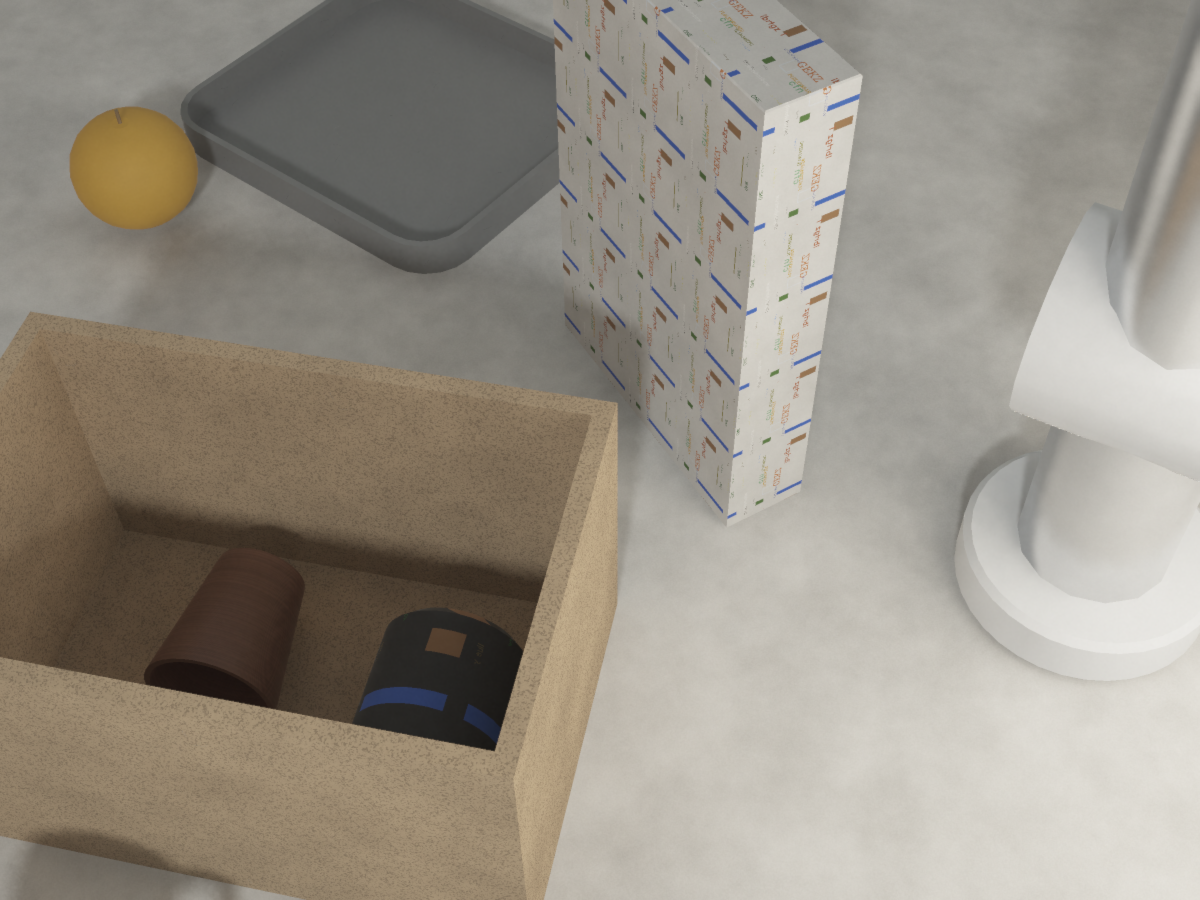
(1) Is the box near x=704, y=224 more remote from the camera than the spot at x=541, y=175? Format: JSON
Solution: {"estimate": false}
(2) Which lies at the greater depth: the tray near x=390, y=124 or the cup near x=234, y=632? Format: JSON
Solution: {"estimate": "tray"}
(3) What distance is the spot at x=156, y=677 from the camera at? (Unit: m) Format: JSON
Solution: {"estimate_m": 0.779}
